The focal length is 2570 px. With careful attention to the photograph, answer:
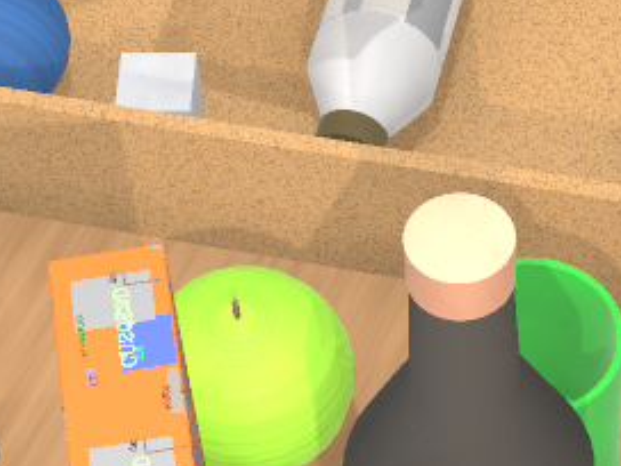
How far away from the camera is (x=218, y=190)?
103.2 cm

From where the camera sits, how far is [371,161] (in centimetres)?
99.0

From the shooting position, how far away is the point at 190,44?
112.8 cm

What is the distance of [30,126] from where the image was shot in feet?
3.377
